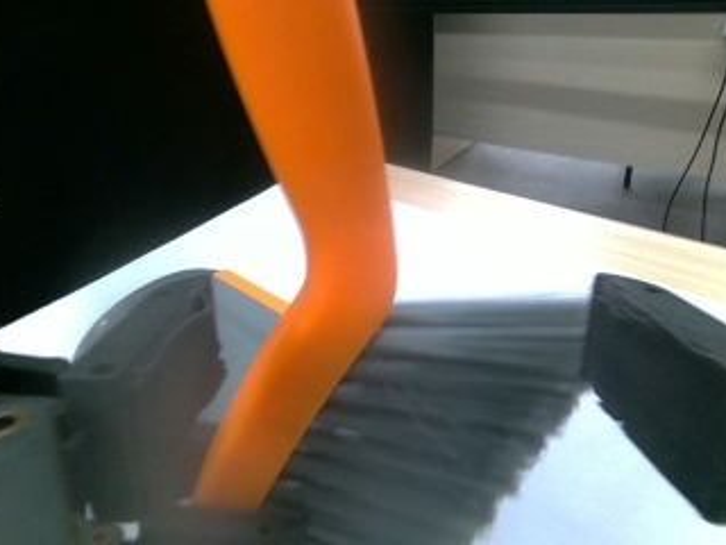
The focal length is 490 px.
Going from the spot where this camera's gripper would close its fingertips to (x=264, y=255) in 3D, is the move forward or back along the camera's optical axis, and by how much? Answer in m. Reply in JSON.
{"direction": "forward", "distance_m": 0.328}

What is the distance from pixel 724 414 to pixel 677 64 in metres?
1.363

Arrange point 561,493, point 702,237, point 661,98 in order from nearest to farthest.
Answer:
point 561,493 → point 661,98 → point 702,237

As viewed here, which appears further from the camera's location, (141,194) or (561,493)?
(141,194)

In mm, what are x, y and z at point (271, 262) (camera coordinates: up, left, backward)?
(9, 80, -430)

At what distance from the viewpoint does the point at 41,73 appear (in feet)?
1.768

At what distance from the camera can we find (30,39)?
1.708 ft

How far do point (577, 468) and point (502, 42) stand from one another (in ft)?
4.538

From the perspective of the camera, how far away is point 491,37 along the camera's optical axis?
1393 mm

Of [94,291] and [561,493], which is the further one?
[94,291]

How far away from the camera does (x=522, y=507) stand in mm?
230

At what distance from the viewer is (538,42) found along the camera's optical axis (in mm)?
1317

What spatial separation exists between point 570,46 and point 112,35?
1.126m

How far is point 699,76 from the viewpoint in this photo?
1.124 m

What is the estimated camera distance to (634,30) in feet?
3.820

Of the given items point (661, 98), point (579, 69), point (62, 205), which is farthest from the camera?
point (579, 69)

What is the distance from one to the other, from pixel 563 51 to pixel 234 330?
1.280 metres

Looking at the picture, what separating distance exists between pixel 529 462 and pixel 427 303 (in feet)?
0.448

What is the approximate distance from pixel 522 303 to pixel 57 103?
1.826 ft

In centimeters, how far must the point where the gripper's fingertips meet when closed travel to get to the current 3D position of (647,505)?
19.2

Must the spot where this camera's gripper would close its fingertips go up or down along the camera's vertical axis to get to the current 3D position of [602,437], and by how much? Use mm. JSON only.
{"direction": "down", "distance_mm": 76}

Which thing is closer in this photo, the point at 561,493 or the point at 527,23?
the point at 561,493

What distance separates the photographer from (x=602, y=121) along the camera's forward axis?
131.3 cm

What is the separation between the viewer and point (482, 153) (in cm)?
209.5

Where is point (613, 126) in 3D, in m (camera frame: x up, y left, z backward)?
(0.385, -0.659, -1.301)

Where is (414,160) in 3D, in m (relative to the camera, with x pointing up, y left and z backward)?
(0.296, -0.134, -1.301)

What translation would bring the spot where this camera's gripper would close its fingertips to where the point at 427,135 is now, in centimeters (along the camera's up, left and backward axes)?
(37.4, -16.5, -120.3)
